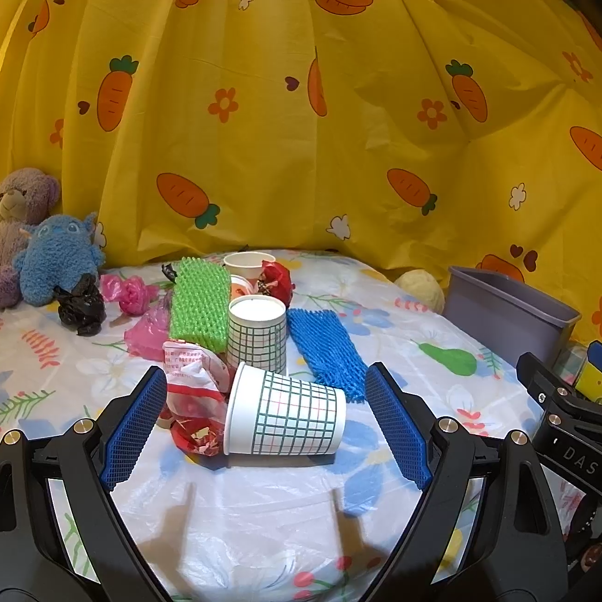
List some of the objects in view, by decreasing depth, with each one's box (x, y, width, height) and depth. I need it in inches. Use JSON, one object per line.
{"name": "blue stuffed toy", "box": [13, 213, 92, 94], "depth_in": 16.6}
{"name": "pink plastic bag", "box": [100, 274, 59, 42], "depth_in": 14.7}
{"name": "black plastic bag", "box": [54, 273, 53, 63], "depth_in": 13.3}
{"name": "red crumpled wrapper", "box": [261, 261, 34, 46], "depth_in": 12.2}
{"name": "blue mesh sponge", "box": [287, 308, 80, 94], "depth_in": 11.8}
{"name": "pink plastic bag", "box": [124, 294, 46, 68], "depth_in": 11.7}
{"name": "green mesh sponge", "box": [169, 258, 62, 95], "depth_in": 10.8}
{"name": "checkered paper cup", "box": [227, 295, 60, 79], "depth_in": 9.3}
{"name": "red white plastic wrapper", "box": [164, 341, 66, 115], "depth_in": 6.8}
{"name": "red crumpled wrapper", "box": [170, 418, 54, 39], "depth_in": 6.7}
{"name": "checkered paper cup", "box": [224, 363, 122, 93], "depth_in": 6.6}
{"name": "blue mesh sponge", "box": [100, 370, 67, 121], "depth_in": 2.8}
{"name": "blue mesh sponge", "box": [365, 366, 67, 124], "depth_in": 2.7}

